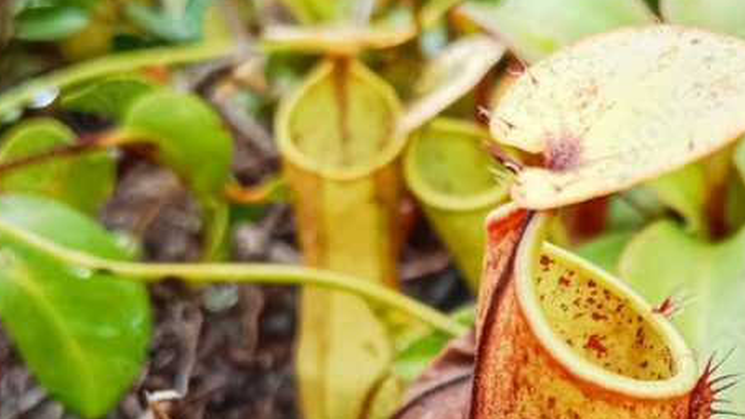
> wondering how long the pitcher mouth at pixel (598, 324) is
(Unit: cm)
I'd guess 3.0 cm.
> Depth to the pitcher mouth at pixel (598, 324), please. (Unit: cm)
22.9 cm, roughly.
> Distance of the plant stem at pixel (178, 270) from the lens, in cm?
Its depth is about 31.0 cm.
